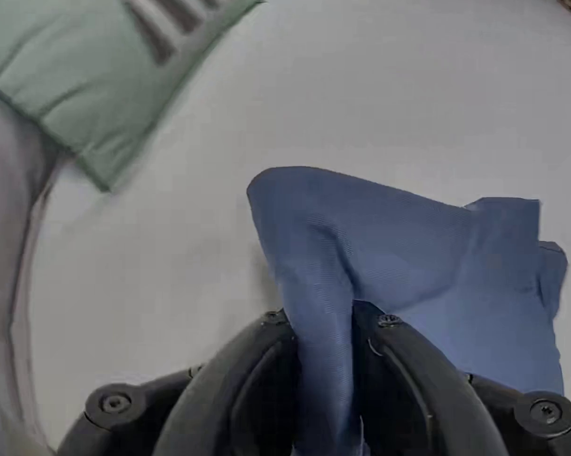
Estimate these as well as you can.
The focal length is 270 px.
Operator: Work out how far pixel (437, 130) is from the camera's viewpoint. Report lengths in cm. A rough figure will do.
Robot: 21
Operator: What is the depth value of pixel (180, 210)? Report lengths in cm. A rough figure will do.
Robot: 22
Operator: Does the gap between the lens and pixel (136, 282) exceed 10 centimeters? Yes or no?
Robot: yes
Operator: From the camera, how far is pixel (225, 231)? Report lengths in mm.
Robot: 205
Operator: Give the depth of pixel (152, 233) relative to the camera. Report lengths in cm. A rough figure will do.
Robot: 21
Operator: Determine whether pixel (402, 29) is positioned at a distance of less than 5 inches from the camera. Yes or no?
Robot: no
